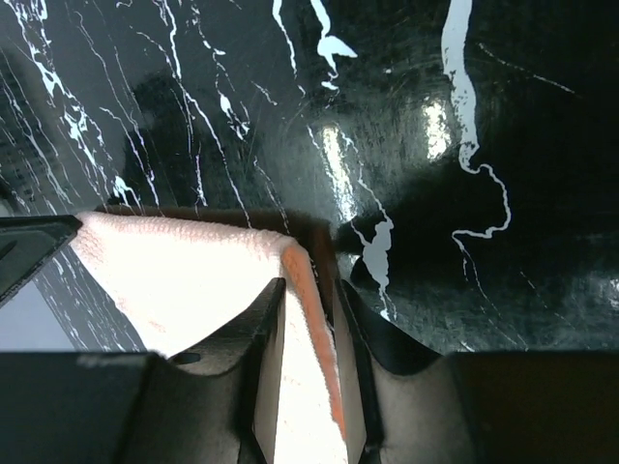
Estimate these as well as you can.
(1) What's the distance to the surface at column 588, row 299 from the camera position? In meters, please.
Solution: 0.099 meters
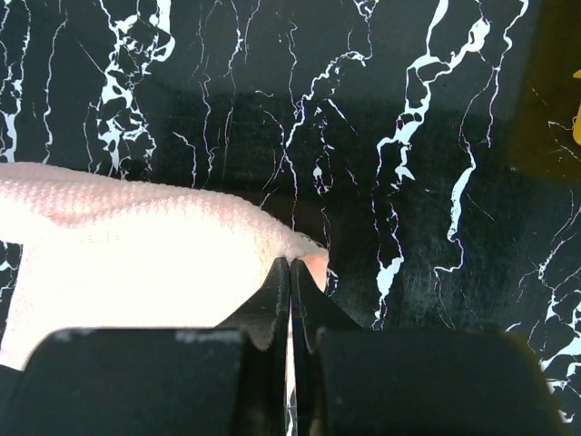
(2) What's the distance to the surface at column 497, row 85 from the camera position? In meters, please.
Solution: 0.220 meters
